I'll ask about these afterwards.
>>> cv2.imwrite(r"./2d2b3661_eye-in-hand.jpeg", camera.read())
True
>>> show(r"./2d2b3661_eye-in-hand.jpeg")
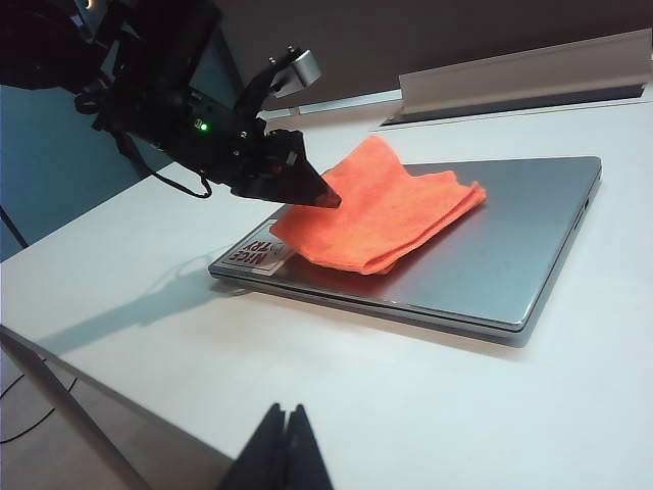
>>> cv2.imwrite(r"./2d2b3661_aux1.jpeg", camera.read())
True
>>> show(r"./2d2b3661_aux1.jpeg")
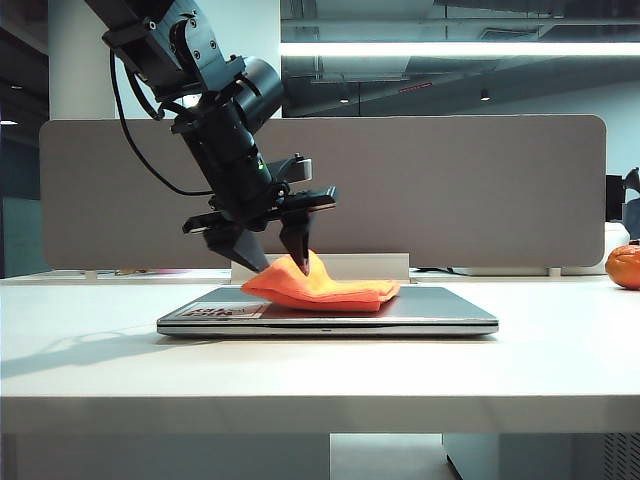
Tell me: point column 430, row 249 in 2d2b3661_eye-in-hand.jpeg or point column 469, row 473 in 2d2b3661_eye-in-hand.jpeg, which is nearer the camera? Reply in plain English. That's point column 469, row 473 in 2d2b3661_eye-in-hand.jpeg.
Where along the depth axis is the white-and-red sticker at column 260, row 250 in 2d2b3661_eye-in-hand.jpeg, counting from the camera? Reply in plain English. It's roughly 18.9 inches from the lens.
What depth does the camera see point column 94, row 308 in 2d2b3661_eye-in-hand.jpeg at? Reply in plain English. That's 20.9 inches.
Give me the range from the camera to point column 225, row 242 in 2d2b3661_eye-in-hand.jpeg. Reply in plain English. Roughly 22.3 inches from the viewpoint.
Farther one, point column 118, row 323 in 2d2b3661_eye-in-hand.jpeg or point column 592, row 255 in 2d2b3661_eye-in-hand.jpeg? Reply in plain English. It would be point column 118, row 323 in 2d2b3661_eye-in-hand.jpeg.
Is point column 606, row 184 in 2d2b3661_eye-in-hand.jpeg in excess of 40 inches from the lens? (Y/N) N
